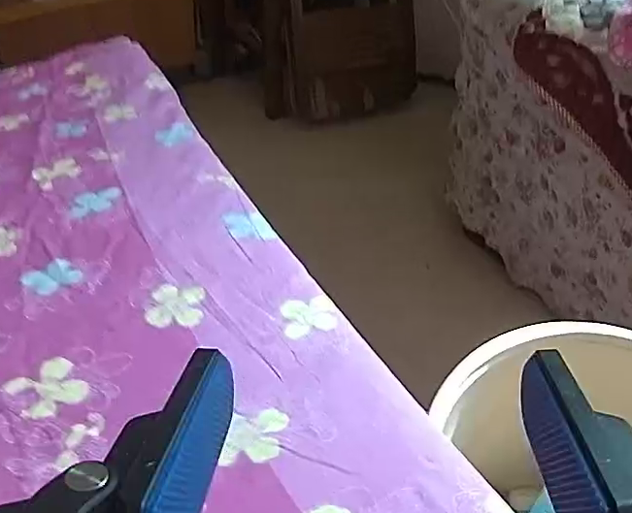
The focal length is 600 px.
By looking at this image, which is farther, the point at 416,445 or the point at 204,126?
the point at 204,126

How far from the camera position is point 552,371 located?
0.339 ft

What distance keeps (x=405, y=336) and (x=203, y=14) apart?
1.23 m

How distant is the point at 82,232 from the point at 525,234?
0.73m

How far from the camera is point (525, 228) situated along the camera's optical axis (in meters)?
0.93

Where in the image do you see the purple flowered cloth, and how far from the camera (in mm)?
(6, 320), 343 mm

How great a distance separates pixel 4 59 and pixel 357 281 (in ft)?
3.27

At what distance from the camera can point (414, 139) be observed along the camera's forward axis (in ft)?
4.79

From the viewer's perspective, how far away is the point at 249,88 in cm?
173.0

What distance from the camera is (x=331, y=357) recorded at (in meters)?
0.33

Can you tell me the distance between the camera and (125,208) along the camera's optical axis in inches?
17.39

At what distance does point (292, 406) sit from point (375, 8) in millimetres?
1346

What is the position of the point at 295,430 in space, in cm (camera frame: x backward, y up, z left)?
(-28.8, -8.6, 1.1)

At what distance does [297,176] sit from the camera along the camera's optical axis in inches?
51.91

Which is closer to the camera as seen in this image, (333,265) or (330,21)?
(333,265)

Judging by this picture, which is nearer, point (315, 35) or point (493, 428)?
point (493, 428)

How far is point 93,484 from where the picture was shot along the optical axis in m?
0.08

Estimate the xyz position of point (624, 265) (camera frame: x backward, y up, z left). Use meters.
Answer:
(-0.727, -0.017, -0.413)
